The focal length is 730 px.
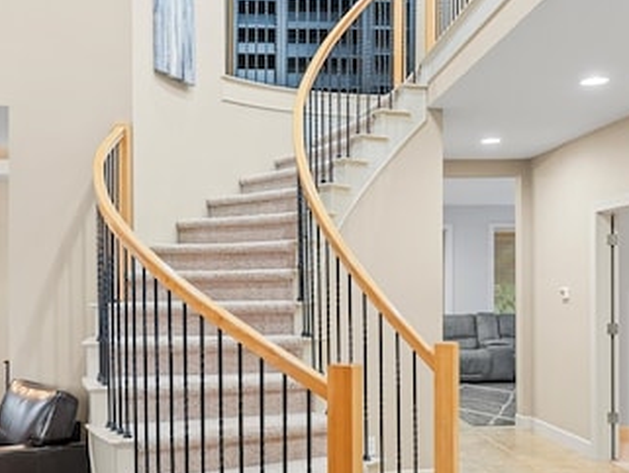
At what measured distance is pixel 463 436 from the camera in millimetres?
6472

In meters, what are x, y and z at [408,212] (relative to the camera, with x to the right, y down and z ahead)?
(0.61, -0.15, 4.96)

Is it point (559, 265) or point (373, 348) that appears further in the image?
point (559, 265)

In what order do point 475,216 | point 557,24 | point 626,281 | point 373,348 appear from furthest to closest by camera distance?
point 475,216, point 626,281, point 373,348, point 557,24

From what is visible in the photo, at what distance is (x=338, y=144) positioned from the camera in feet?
17.5

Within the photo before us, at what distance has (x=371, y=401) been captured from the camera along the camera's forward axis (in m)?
4.81

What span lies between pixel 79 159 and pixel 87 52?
2.04 feet

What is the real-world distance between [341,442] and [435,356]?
3.19ft

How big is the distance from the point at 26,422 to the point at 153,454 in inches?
36.3

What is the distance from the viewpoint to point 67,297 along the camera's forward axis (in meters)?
4.01

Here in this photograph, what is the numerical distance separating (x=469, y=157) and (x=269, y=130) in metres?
2.12

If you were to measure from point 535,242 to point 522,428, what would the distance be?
1.72 meters

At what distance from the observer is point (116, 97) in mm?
4195

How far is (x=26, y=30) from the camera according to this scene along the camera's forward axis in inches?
163

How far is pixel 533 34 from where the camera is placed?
3.74m

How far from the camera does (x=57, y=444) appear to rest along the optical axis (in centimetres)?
334

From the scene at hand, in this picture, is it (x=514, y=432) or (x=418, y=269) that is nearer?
(x=418, y=269)

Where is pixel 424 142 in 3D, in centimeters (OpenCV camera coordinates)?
(72, -62, 506)

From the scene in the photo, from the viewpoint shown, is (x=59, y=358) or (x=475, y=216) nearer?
(x=59, y=358)

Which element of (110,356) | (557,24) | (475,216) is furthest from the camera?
(475,216)

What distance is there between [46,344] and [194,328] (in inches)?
37.5

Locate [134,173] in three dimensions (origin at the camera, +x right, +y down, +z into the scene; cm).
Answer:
(-106, -37, 424)

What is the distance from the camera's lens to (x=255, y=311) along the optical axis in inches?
150
